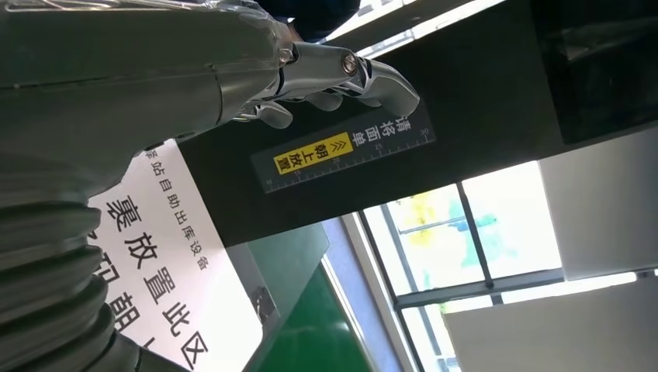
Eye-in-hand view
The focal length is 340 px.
**Question:** Estimate depth: pixel column 529, row 42. Measure in inches.
**Answer:** Around 11.6 inches

**Question:** distance from camera to pixel column 115, row 300? Measure in inches.
**Answer:** Around 11.5 inches

**Question:** Let me check the distance from pixel column 115, row 300 to pixel column 529, row 42. Measure in inches.
**Answer:** Around 17.0 inches

